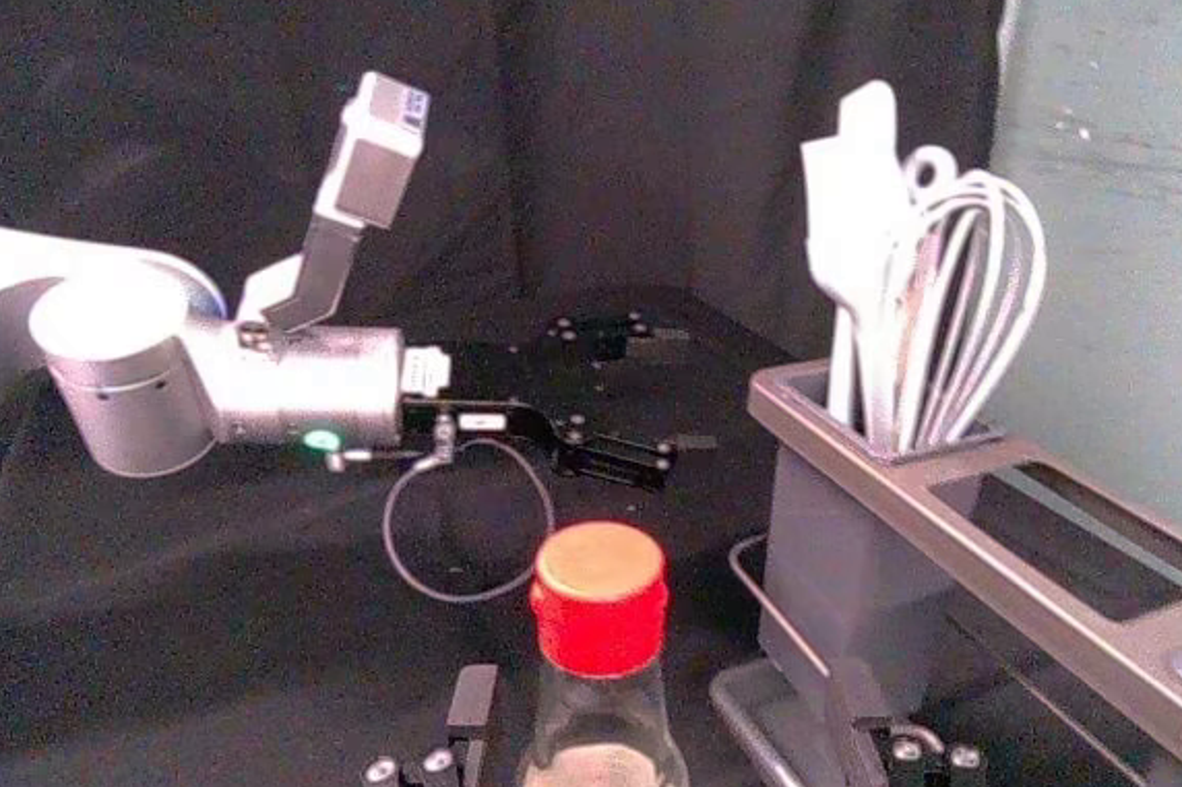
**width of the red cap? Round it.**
3 centimeters

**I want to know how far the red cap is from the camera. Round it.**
17 centimeters

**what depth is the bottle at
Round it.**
19 centimeters

